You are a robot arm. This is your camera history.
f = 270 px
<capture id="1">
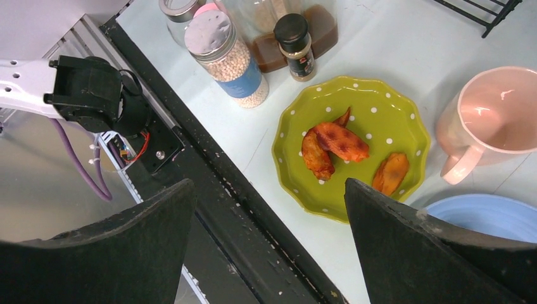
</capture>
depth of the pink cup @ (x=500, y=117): 320 mm.
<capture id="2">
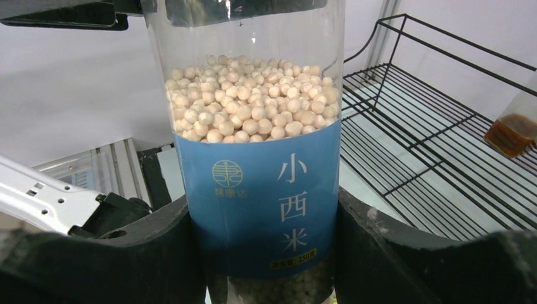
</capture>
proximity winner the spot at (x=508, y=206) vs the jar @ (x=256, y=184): The jar @ (x=256, y=184).
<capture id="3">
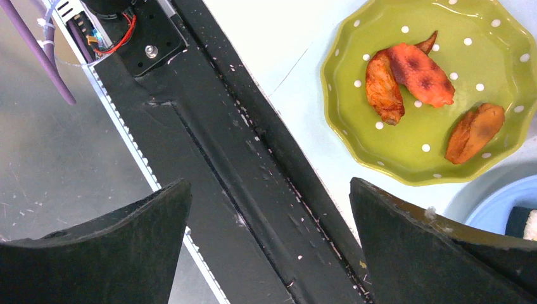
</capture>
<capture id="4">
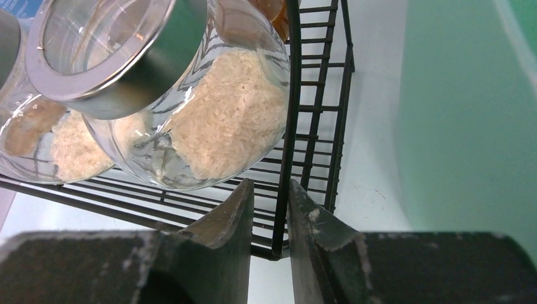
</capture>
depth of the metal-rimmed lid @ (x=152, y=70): 92 mm.
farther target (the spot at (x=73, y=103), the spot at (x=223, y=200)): The spot at (x=223, y=200).
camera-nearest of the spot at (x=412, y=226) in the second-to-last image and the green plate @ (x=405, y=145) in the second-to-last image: The spot at (x=412, y=226) in the second-to-last image.
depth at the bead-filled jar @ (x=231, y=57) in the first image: 308 mm.
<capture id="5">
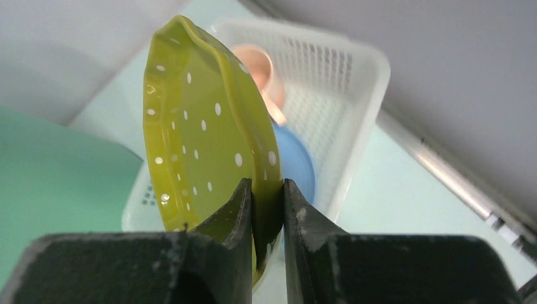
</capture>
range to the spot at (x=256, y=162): 119 mm.
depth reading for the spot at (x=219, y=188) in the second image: 79 mm.
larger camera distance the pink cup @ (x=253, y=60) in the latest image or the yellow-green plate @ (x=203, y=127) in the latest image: The pink cup.
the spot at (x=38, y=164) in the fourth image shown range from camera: 173 mm.
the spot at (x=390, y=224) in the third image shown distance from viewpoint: 100 mm.
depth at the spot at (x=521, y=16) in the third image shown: 270 mm.
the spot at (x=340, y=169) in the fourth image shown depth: 290 mm.
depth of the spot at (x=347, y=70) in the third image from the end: 277 mm.
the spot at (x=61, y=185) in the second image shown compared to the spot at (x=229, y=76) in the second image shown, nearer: The spot at (x=229, y=76) in the second image shown.
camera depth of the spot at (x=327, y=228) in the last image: 81 mm.
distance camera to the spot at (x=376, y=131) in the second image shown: 658 mm.
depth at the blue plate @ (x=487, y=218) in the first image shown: 302 mm.
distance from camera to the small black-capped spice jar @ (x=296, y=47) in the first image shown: 327 mm.
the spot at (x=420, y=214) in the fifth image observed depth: 371 mm.
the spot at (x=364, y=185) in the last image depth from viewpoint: 398 mm.
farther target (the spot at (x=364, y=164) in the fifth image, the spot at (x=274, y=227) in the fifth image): The spot at (x=364, y=164) in the fifth image.
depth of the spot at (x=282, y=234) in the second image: 84 mm.
